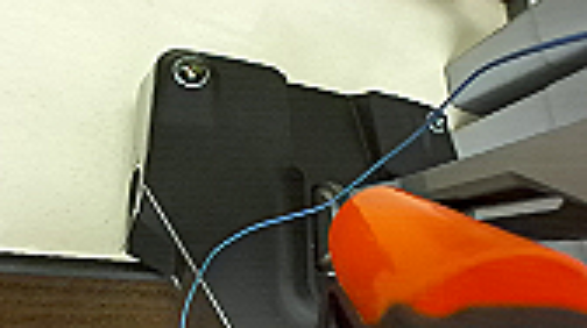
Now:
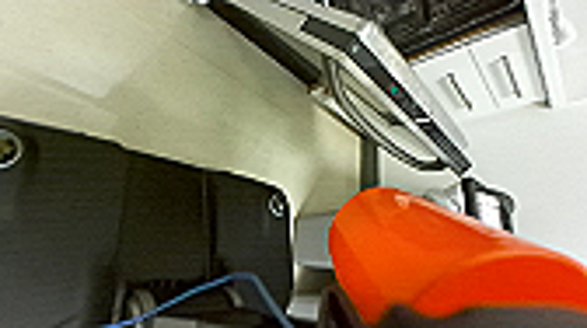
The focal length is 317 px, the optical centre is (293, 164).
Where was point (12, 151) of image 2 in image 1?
[203, 71]
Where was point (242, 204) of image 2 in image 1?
[399, 122]
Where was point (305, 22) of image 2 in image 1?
out of view
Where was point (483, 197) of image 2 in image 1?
out of view
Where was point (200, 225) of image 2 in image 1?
[360, 146]
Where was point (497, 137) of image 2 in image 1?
out of view
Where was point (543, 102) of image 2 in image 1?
out of view
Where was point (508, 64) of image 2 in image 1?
out of view
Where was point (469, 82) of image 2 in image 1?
out of view
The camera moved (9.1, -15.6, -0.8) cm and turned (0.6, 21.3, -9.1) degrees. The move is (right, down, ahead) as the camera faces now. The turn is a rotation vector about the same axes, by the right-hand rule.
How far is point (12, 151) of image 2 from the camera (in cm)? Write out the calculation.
In image 1: (203, 71)
Lens distortion: small
With the camera's turn undone = (203, 71) rotated by (-0.6, -21.3, 9.1) degrees = (75, 31)
Disparity in y = 31 - 151 = -120 px
Pixels from centre = 31 - 164 = -133 px
Depth = (focal length · move down - pixels from centre · move ahead) / disparity = (317 · (-15.6) - (-133) · (-0.8)) / (-120) = (-4945.2 - 106.4) / (-120) = -5051.6 / (-120) = 42.1 cm
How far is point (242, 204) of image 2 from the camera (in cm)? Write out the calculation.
In image 1: (399, 122)
Lens distortion: small
With the camera's turn undone = (399, 122) rotated by (-0.6, -21.3, 9.1) degrees = (283, 135)
Disparity in y = 135 - 204 = -69 px
Pixels from centre = 135 - 164 = -29 px
Depth = (focal length · move down - pixels from centre · move ahead) / disparity = (317 · (-15.6) - (-29) · (-0.8)) / (-69) = (-4945.2 - 23.2) / (-69) = -4968.4 / (-69) = 72.0 cm
